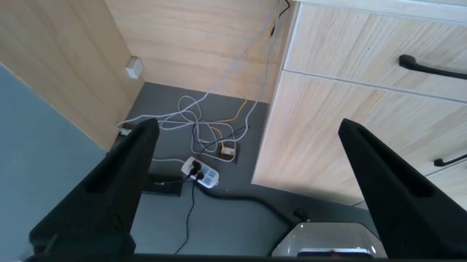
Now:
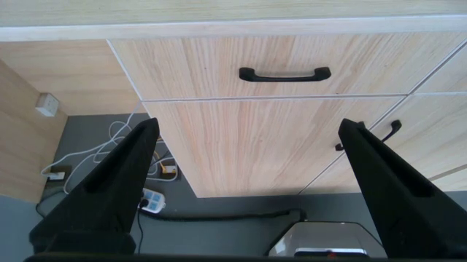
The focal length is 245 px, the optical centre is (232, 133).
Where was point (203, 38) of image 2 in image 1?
[392, 16]
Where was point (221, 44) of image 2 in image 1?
[404, 26]
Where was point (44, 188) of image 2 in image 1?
[114, 141]
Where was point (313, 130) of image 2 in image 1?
[423, 137]
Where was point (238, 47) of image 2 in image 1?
[418, 32]
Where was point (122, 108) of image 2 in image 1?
[196, 84]
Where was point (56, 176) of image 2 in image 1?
[126, 132]
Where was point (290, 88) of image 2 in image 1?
[436, 85]
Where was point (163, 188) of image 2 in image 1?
[219, 166]
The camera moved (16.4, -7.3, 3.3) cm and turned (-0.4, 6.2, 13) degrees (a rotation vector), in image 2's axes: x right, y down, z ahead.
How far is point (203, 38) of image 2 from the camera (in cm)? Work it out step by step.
In image 1: (392, 16)
Lens distortion: small
With the camera's turn undone = (392, 16) rotated by (0.4, -6.2, -13) degrees = (329, -8)
Shift in x = 329 - 203 = 126 px
Pixels from centre = 329 - 232 = 97 px
Depth = (focal length * move right - pixels from centre * move ahead) / shift = (245 * 16.4 - 97 * 3.3) / 126 = (4018 - 320.1) / 126 = 3697.9 / 126 = 29.3 cm
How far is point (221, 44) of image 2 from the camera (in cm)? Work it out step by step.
In image 1: (404, 26)
Lens distortion: small
With the camera's turn undone = (404, 26) rotated by (0.4, -6.2, -13) degrees = (342, -1)
Shift in x = 342 - 221 = 121 px
Pixels from centre = 342 - 232 = 110 px
Depth = (focal length * move right - pixels from centre * move ahead) / shift = (245 * 16.4 - 110 * 3.3) / 121 = (4018 - 363) / 121 = 3655 / 121 = 30.2 cm
